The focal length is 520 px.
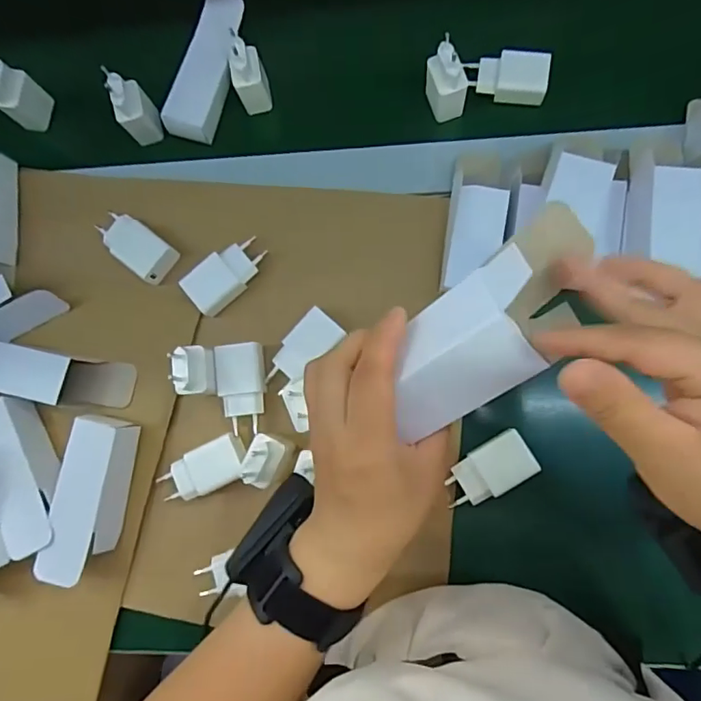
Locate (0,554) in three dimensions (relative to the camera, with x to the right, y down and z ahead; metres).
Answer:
(-0.295, 0.172, 0.437)

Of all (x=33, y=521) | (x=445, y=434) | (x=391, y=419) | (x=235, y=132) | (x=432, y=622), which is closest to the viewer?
(x=391, y=419)

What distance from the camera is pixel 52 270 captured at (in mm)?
538

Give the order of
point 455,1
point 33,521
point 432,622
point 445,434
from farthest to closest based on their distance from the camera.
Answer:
point 455,1 > point 33,521 > point 432,622 > point 445,434

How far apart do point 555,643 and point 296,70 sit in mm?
779

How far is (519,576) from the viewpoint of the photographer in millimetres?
431

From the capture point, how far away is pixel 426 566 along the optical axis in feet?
1.434

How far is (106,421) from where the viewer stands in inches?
17.43

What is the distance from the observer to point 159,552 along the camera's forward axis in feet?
1.507

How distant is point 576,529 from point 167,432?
14.14 inches

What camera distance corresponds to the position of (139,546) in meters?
0.457

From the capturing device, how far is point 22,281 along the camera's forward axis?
0.510m

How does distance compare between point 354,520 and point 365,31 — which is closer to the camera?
point 354,520

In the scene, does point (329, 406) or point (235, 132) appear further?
point (235, 132)

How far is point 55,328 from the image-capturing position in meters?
0.554

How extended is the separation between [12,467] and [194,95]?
1.226ft

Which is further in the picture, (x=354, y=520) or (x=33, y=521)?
(x=33, y=521)

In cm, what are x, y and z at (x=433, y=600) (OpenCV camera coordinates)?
(5.5, 16.6, 34.4)

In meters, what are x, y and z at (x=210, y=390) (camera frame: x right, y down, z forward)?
(-0.119, 0.034, 0.443)

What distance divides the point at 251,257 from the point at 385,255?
4.97 inches

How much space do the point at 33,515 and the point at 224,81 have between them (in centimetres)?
42.7

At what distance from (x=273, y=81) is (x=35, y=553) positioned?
2.212 ft

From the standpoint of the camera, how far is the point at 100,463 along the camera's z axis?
0.430m
